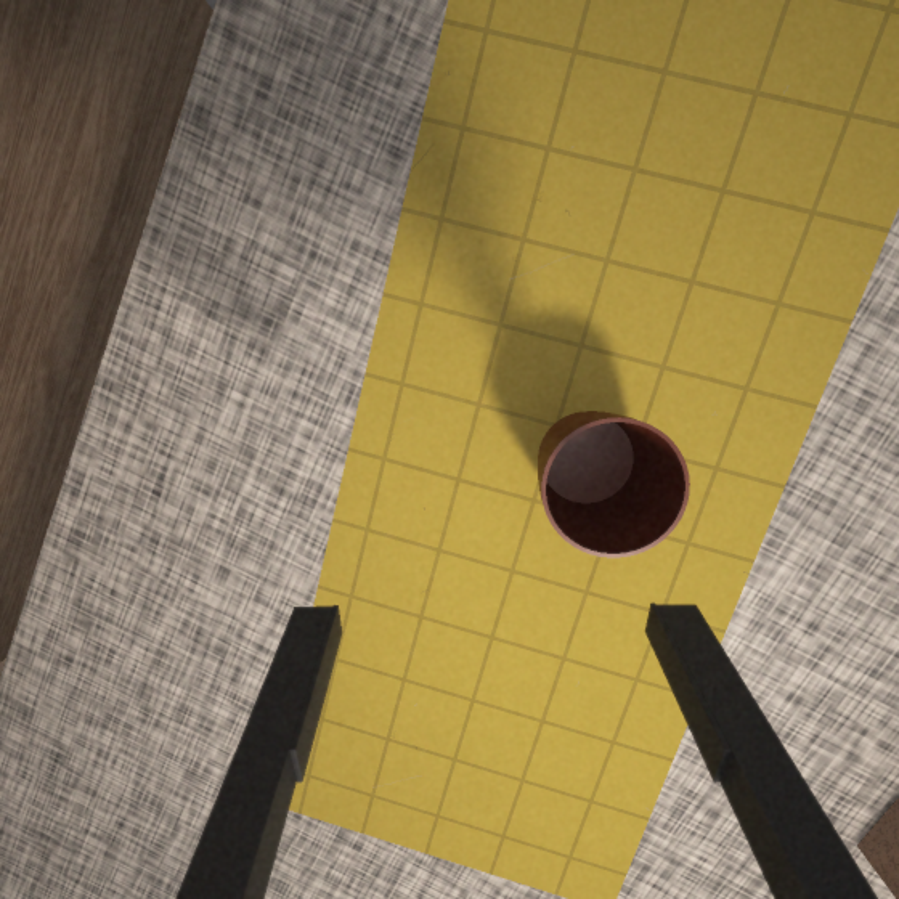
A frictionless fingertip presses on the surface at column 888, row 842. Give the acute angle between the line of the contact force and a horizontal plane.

0 degrees

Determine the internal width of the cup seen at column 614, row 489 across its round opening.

4.8 cm

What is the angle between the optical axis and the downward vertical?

11 degrees

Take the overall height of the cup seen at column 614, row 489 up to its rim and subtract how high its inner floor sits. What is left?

5.5 cm

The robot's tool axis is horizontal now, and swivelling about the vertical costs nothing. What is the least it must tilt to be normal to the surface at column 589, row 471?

90 degrees

